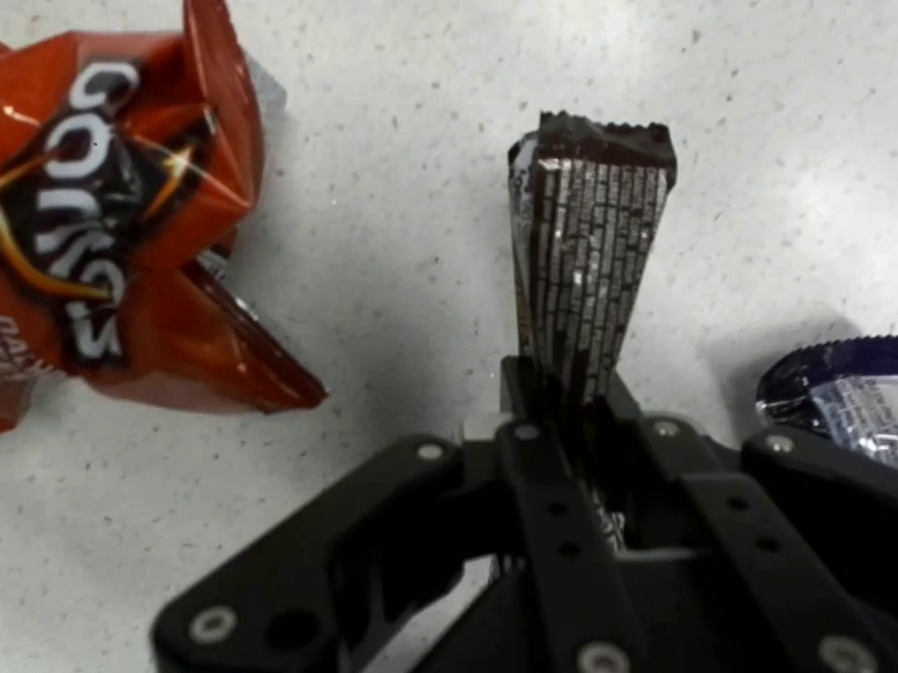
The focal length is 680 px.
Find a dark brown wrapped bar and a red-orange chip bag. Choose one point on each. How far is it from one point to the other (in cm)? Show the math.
Dark brown wrapped bar: pixel (601, 248), depth ≈ 13.3 cm
Red-orange chip bag: pixel (63, 234), depth ≈ 14.2 cm
Difference in the image plane ≈ 11.0 cm
Depth difference = 14.2 − 13.3 = 0.9 cm
Straight-line distance = √(difference in the image plane² + depth difference²) = √(11.0² + 0.9²) = 11.0 cm
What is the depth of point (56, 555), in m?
0.243
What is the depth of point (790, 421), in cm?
19.7
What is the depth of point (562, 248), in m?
0.134
